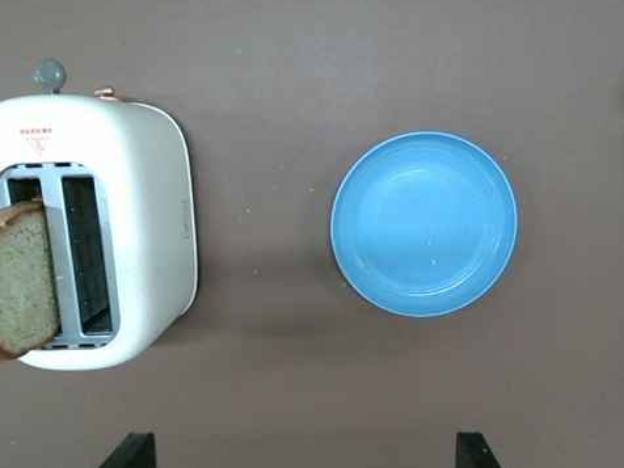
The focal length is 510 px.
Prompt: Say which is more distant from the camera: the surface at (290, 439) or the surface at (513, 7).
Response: surface at (290, 439)

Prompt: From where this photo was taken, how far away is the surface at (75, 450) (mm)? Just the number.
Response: 618

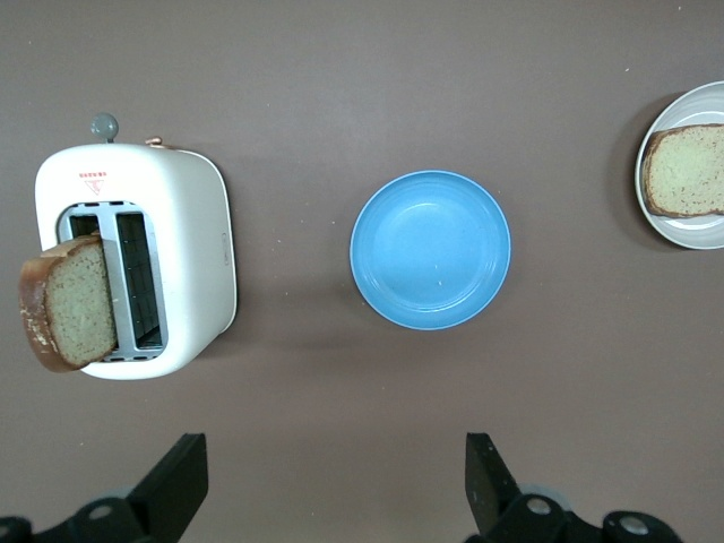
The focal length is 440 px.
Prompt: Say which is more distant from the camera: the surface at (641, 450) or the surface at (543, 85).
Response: surface at (641, 450)

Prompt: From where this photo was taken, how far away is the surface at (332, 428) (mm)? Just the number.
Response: 611

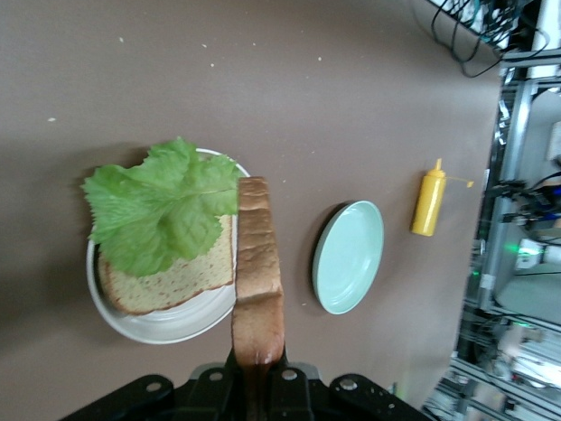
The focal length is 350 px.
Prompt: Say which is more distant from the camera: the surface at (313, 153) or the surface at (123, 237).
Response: surface at (313, 153)

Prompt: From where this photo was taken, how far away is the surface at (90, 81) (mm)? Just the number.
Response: 284

